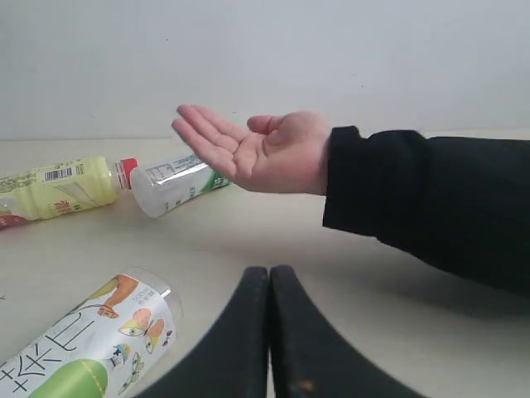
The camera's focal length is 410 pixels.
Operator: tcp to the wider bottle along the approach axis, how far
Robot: 4.7 inches forward.
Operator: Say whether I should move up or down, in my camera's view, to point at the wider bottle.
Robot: Go down to aim at the wider bottle.
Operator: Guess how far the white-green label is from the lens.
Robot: Looks like 19.2 inches.
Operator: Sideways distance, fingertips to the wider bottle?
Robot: Estimate: 4.5 inches left.
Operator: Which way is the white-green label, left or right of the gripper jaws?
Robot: Easy: left.
